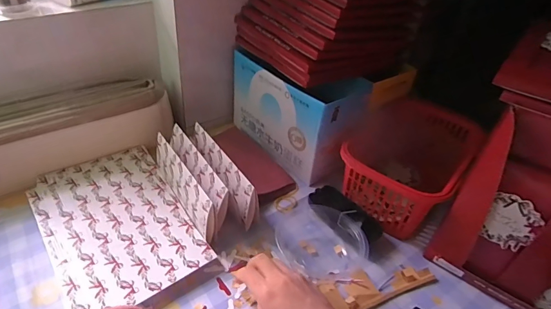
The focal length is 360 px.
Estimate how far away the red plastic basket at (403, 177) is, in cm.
57.2
